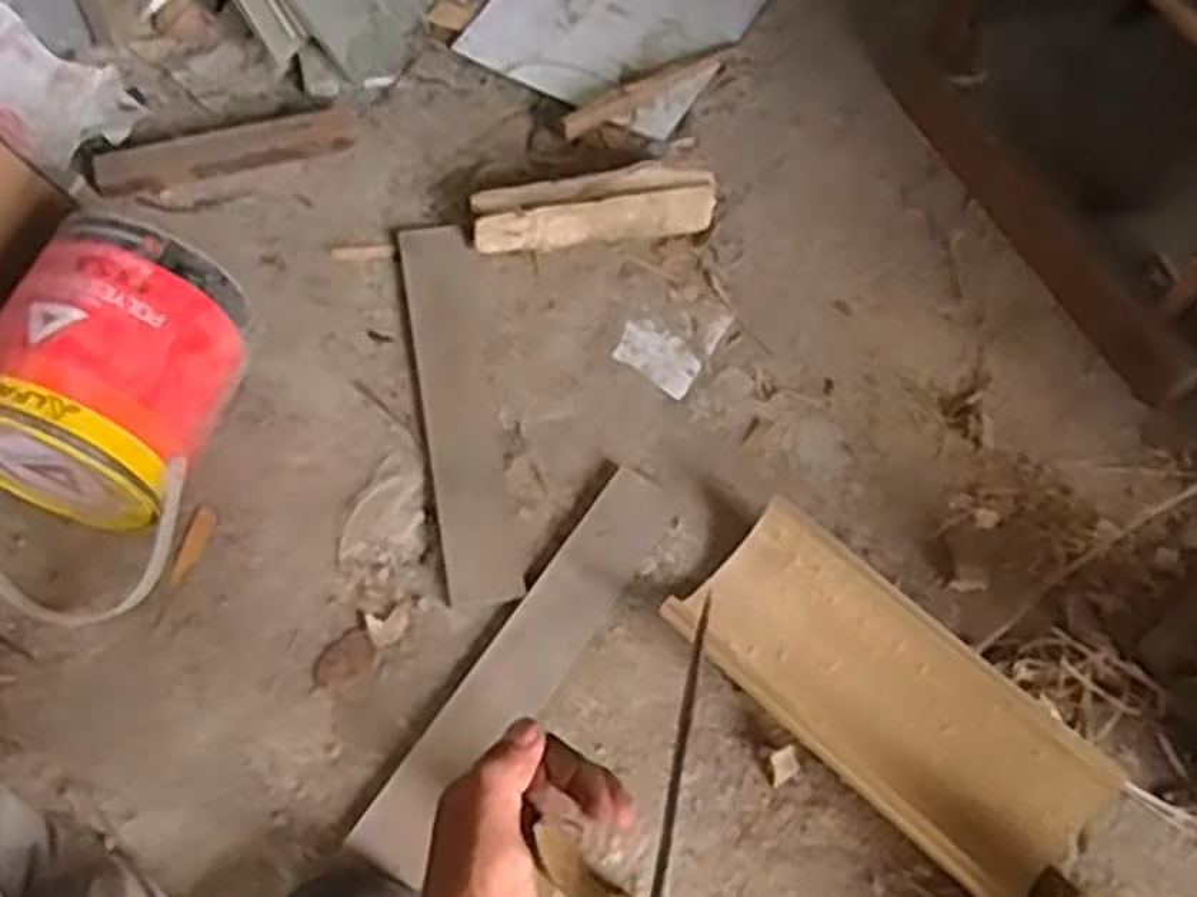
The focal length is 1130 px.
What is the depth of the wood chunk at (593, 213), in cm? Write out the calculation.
Edge pixels: (473, 217), (717, 191)
Real size: about 19.9 cm
Size in pixels = sqrt((717 - 473)^2 + (217 - 191)^2) = 245 px
Distance = focal length * real size / size in pixels = 1130 * 19.9 / 245 = 91.8 cm
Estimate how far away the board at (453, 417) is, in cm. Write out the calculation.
Edge pixels: (434, 226), (489, 605)
Real size: about 29.0 cm
Size in pixels = sqrt((489 - 434)^2 + (605 - 226)^2) = 383 px
Distance = focal length * real size / size in pixels = 1130 * 29.0 / 383 = 85.6 cm
